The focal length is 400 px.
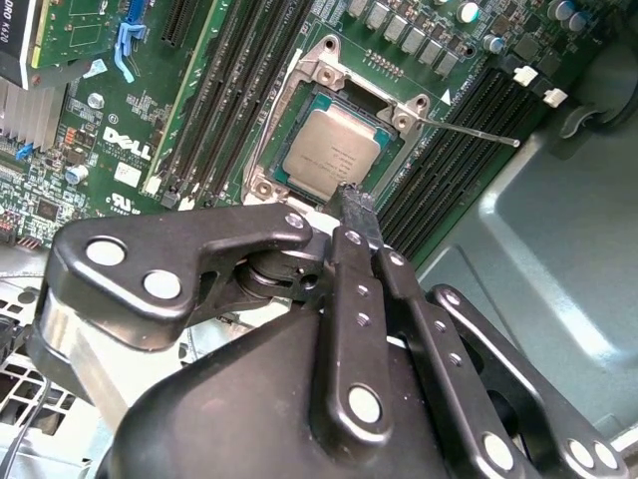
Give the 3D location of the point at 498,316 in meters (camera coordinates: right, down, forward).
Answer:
(0.085, 0.037, 0.185)

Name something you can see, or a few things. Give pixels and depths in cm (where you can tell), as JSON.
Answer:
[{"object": "thin locking lever", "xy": [480, 134]}, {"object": "cpu", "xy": [335, 149], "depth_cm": 20.9}]

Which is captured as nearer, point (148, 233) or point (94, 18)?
point (148, 233)

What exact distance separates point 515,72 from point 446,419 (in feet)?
0.573

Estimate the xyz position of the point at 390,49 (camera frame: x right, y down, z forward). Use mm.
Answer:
(36, -92, 193)

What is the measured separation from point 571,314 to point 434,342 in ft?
0.327

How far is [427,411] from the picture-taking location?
3.08 inches

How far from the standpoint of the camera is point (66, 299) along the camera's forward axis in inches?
2.65

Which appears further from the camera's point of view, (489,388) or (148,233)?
(489,388)

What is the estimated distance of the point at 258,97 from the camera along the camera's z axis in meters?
0.200

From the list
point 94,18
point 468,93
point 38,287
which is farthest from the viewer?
point 38,287

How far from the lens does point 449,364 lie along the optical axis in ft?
0.273

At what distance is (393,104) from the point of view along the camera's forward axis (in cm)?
20.2

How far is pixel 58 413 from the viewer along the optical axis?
0.237 meters

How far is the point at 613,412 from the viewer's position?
125 millimetres

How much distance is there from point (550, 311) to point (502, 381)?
3.00 inches

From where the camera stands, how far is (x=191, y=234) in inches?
3.40

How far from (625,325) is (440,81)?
136 mm
